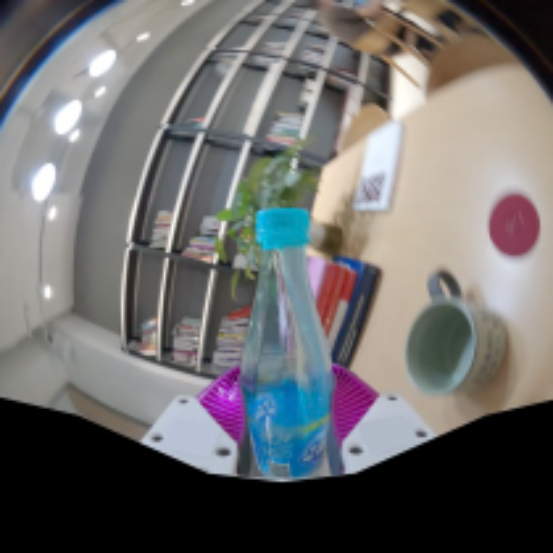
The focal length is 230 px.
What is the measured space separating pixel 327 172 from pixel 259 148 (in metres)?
1.142

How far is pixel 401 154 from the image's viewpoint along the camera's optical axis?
403 millimetres

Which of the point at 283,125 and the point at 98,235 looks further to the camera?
the point at 98,235

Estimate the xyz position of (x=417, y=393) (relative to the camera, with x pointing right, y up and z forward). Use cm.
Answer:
(19.9, -16.9, 24.9)

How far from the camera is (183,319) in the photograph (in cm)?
205.7

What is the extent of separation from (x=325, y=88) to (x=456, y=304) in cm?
265.1

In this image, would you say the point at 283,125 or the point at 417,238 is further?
the point at 283,125

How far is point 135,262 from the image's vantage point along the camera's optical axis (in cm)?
191.2

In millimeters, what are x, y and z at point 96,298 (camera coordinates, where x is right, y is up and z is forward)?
(-2051, -262, 1988)

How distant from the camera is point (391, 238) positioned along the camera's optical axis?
0.418 metres

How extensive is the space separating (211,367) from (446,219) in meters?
2.351

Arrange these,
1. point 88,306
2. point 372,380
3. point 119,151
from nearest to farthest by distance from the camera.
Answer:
point 372,380
point 119,151
point 88,306

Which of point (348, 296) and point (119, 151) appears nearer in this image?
point (348, 296)

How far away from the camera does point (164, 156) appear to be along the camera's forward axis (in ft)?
5.882

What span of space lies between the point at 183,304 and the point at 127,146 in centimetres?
178.1

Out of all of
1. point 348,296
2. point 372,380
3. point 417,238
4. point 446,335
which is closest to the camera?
point 446,335

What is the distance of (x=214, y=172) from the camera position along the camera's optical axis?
6.249ft

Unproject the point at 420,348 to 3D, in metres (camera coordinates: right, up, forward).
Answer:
(0.157, -0.080, 0.207)

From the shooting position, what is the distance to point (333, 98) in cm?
183.9

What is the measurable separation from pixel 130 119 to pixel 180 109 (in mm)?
660

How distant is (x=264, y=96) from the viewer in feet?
5.051

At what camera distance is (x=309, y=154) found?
171.7 centimetres

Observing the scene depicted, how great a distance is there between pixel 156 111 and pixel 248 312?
2.295m
